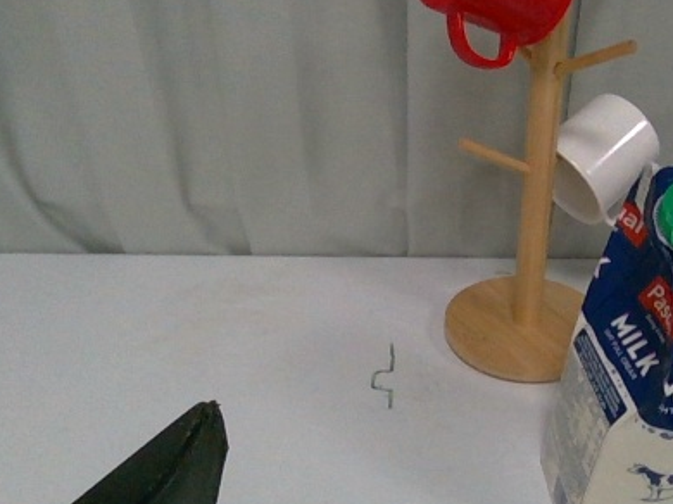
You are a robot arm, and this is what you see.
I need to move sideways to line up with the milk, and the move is 9.3 centimetres to the right.
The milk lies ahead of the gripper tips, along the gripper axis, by 17.7 centimetres.
